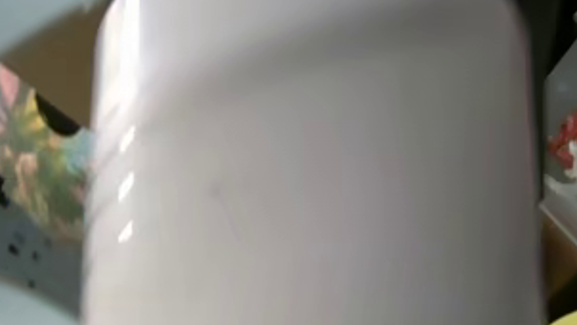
Q: What's the z-distance of the spot at pixel [455, 280] from the camera? (in cm)
A: 7.3 centimetres
Q: Where along the depth axis is the spot at pixel [276, 33], counting from the camera? (in cm)
A: 8.0 centimetres
Q: How far away from the viewer does the spot at pixel [149, 184] sit? (in cm)
A: 8.1 centimetres
